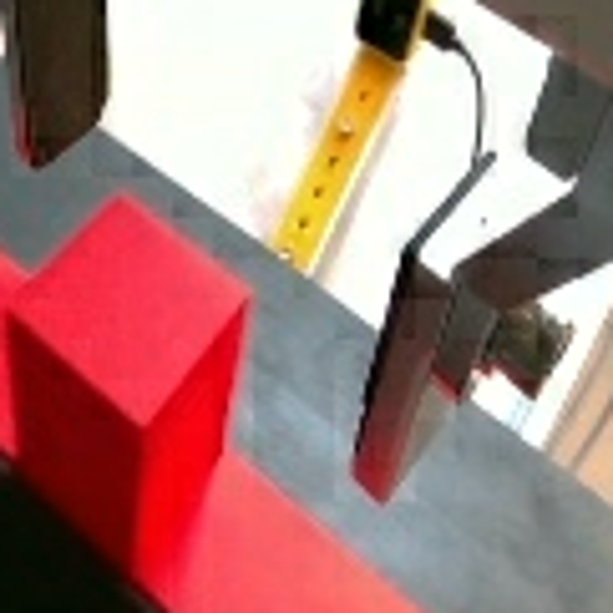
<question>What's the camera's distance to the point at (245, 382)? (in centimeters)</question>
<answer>about 45.2 centimeters</answer>
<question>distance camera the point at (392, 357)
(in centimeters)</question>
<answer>about 11.8 centimeters</answer>
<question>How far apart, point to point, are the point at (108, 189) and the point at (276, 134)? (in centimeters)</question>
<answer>about 15.5 centimeters</answer>
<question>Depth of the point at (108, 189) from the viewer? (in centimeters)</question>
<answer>about 51.4 centimeters</answer>
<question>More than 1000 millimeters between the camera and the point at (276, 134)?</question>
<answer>no</answer>
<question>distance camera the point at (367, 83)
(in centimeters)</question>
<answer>about 58.3 centimeters</answer>
